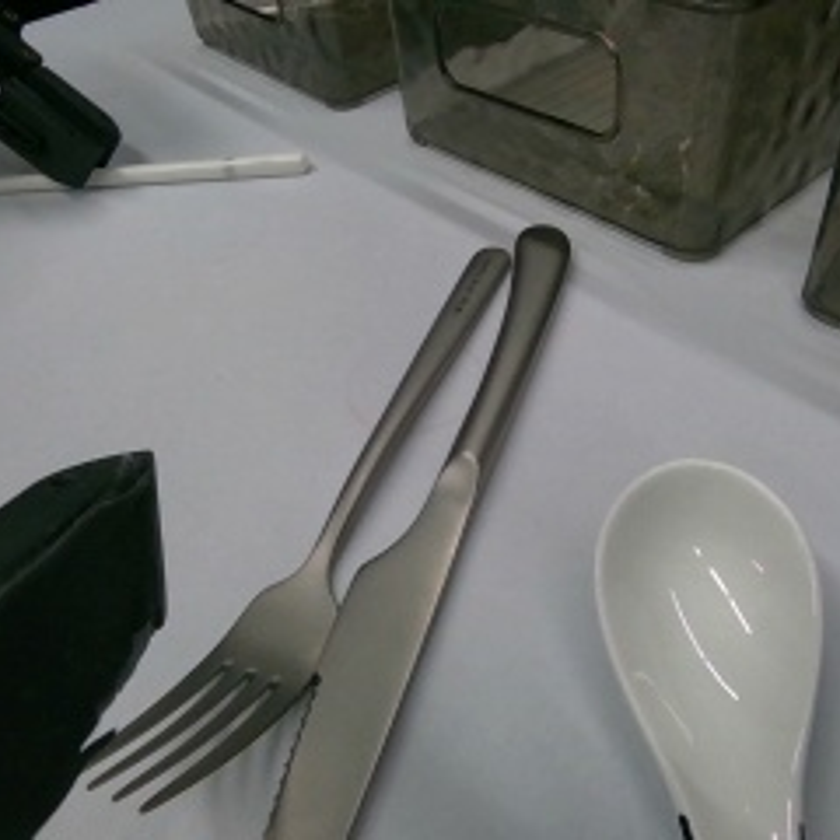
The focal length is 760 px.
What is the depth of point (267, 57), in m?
0.38
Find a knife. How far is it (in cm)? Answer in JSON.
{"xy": [390, 607], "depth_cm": 16.5}
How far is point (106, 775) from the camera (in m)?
0.15
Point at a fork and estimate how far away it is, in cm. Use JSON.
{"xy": [250, 680], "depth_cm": 15.5}
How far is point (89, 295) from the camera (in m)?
0.27
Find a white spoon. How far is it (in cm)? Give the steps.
Pixel: (708, 582)
Endpoints: (610, 651), (820, 651)
Size in pixels = 820 − 610 = 210 px
Real size ≈ 3.7 cm
Distance from the camera = focal length × real size / size in pixels = 760 × 3.7 / 210 = 13.4 cm
